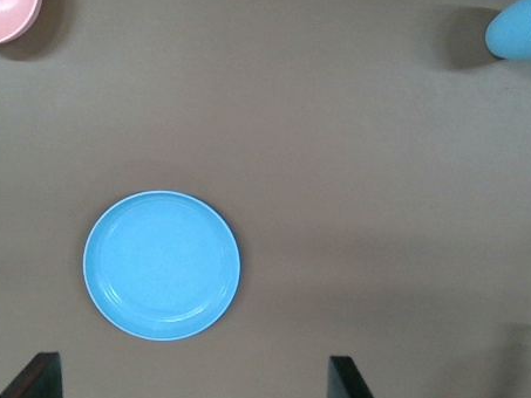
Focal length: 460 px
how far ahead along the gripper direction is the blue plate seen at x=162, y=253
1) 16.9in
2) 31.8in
1) 16.9in
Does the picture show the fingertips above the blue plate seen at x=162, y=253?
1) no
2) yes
1) no
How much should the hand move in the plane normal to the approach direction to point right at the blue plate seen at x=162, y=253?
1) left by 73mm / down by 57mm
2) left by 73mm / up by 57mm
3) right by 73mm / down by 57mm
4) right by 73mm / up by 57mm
1) left by 73mm / down by 57mm
